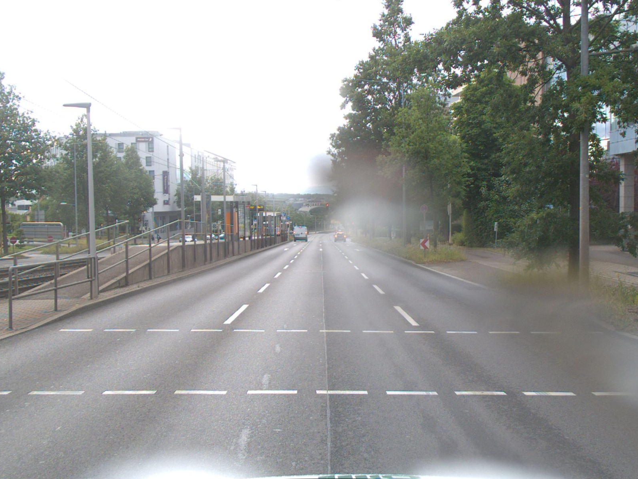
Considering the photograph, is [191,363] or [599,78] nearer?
[191,363]

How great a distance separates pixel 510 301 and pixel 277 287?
6.72m

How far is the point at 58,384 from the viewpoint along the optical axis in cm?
664

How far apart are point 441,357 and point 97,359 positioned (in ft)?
14.3

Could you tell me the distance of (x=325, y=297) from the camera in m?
15.9

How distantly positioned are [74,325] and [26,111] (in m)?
47.5

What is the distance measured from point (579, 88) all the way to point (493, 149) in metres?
36.4

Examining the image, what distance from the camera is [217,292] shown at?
17.1m

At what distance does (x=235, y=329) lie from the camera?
10.7 m

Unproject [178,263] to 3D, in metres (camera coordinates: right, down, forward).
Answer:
(-5.13, 0.83, 23.62)

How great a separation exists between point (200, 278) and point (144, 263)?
2958 millimetres

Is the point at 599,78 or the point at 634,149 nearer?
the point at 599,78

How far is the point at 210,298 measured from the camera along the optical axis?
607 inches

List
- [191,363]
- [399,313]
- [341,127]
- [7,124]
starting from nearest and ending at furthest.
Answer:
1. [191,363]
2. [399,313]
3. [341,127]
4. [7,124]

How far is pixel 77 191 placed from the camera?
235 ft

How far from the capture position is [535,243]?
15.7m

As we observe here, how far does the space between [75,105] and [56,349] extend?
7014 millimetres

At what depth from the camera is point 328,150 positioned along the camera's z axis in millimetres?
47922

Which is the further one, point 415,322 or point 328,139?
point 328,139

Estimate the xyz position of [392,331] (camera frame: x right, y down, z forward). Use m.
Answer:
(1.21, 1.43, 10.53)

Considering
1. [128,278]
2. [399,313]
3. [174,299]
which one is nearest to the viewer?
[399,313]

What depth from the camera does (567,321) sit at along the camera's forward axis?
11.5m

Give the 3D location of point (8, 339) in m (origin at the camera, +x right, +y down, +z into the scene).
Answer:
(-4.55, 1.40, 9.57)
